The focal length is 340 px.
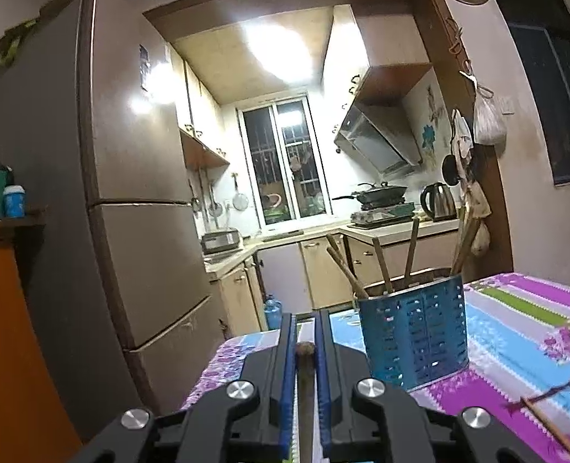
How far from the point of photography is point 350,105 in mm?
2255

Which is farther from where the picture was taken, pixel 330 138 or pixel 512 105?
pixel 330 138

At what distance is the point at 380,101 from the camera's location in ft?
7.217

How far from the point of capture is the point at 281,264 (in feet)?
10.062

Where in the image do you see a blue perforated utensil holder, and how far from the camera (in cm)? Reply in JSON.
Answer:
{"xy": [415, 329], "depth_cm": 38.7}

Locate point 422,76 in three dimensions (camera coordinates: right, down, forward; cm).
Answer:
(81.0, -94.1, 177.3)

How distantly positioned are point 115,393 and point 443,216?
1696 millimetres

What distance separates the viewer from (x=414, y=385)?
1.274 feet

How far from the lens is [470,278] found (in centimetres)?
159.8

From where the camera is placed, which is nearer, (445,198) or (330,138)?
(445,198)

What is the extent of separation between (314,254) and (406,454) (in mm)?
2999

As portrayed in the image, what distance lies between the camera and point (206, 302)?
1.170m

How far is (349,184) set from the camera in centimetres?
347.8

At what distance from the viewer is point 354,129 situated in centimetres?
257.8

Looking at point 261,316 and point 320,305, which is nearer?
point 261,316

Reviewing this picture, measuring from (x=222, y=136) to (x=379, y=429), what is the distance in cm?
340.4

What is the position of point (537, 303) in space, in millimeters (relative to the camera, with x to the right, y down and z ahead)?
(477, 135, 503)

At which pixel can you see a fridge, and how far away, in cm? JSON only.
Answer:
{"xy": [128, 208], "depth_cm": 80.6}

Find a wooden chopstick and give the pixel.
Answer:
(305,429)

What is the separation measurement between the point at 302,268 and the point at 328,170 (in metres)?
1.137
